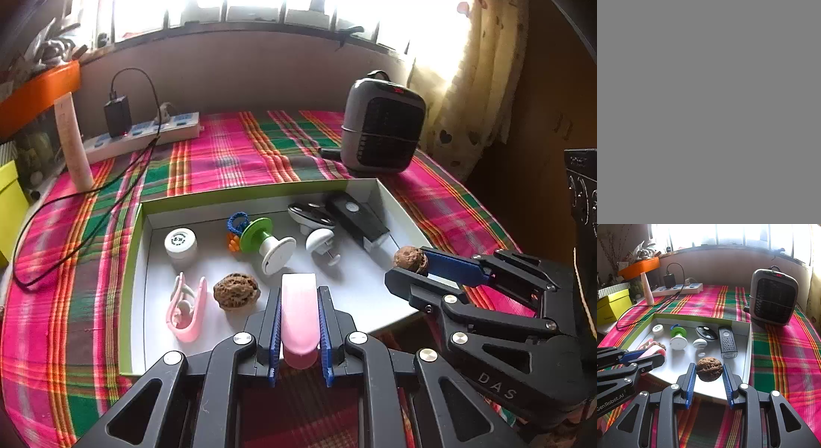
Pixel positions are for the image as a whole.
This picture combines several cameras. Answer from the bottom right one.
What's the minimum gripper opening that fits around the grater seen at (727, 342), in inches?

1.0 in

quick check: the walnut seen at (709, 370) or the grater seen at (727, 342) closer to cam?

The walnut

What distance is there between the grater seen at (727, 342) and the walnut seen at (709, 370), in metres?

0.082 m

